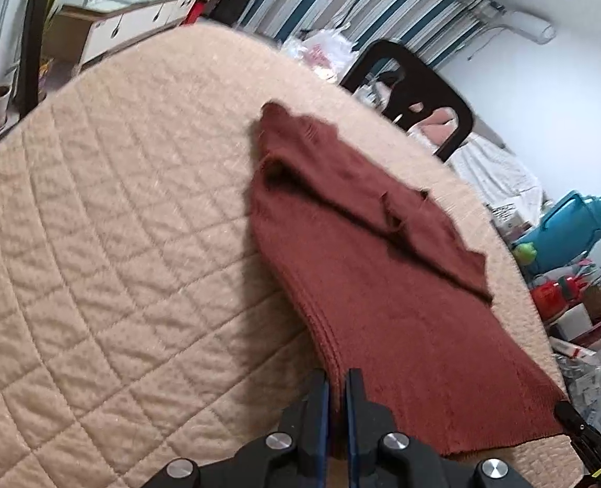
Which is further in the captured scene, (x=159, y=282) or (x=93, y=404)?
(x=159, y=282)

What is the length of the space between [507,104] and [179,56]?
3.337 m

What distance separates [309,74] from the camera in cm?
58.5

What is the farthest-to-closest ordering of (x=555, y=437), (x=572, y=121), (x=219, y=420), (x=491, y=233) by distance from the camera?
(x=572, y=121)
(x=491, y=233)
(x=555, y=437)
(x=219, y=420)

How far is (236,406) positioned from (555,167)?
277.4 cm

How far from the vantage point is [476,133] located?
259.7cm

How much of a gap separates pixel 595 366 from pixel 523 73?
11.301 ft

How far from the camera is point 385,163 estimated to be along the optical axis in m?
0.484

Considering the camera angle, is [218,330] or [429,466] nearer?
[429,466]

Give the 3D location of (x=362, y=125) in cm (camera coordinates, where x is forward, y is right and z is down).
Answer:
(55.2, 10.7, -22.0)

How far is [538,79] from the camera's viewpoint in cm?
228.7

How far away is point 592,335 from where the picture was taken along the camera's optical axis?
589 mm

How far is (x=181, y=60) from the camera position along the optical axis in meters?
0.344

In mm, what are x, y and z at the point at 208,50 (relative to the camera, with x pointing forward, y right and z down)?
(408, -143, -296)

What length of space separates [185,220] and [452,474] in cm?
19.7

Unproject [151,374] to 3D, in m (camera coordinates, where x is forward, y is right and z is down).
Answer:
(0.133, -0.073, 0.059)

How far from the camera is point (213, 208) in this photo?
0.223 metres

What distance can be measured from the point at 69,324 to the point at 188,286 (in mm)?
72

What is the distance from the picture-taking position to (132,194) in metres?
0.190

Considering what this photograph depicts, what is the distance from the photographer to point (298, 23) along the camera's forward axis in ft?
10.990

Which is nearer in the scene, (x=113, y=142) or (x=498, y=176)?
(x=113, y=142)

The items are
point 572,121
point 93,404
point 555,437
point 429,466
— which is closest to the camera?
point 429,466

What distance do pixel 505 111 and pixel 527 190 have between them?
1.215m
